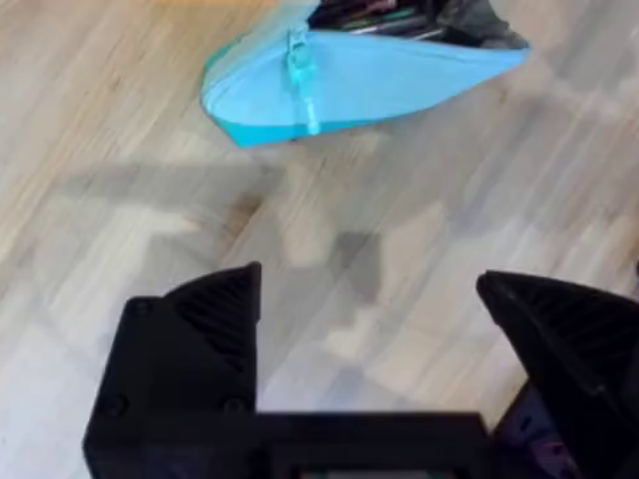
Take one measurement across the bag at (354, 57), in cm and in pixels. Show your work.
Physical span ≈ 23.8 cm
Edges: (203, 88), (508, 26)
Span in the image = sqrt((508 - 203)^2 + (88 - 26)^2) = 311 px
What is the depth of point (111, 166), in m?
0.377
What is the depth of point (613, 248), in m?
0.444
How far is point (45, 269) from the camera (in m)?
0.372
